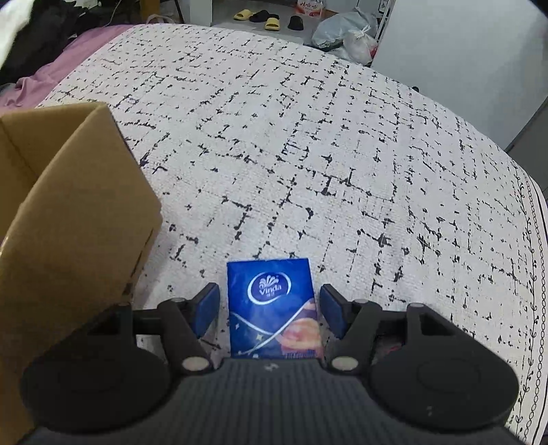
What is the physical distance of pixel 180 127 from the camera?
0.23 meters

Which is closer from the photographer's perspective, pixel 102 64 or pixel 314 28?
pixel 102 64

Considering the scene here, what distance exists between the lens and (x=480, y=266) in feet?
0.63

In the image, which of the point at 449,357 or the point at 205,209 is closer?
the point at 449,357

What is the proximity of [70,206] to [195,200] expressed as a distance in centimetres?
12.0

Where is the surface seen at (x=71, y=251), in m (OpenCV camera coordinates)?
(-0.076, 0.009, 0.075)

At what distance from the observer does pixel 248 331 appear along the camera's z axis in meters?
0.13

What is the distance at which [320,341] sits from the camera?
127mm

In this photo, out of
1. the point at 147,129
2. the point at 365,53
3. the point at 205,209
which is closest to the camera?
the point at 205,209

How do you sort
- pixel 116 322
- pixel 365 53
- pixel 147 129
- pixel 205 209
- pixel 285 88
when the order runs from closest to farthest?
pixel 116 322 < pixel 205 209 < pixel 147 129 < pixel 285 88 < pixel 365 53

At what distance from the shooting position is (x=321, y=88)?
283mm

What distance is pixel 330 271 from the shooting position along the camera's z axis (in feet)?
0.57

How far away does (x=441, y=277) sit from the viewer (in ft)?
0.59

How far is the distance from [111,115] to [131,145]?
146 millimetres

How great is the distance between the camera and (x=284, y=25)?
145.2cm

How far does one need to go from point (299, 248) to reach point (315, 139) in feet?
0.38

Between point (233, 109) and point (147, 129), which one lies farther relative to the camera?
point (233, 109)

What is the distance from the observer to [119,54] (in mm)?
314

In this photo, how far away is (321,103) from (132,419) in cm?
30.9

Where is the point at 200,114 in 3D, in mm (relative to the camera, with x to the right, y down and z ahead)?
(-72, -118, 238)

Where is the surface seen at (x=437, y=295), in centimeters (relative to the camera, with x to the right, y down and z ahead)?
(13.8, 5.6, 17.3)

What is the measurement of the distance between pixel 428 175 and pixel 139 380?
0.954 ft

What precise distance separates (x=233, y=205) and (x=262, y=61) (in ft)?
0.82
